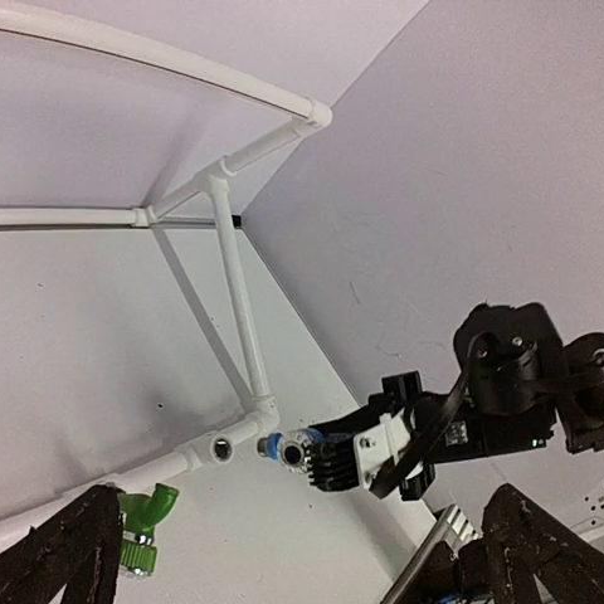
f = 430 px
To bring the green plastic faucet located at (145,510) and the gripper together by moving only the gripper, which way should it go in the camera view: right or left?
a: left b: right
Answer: a
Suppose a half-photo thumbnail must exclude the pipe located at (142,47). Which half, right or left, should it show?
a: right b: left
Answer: a
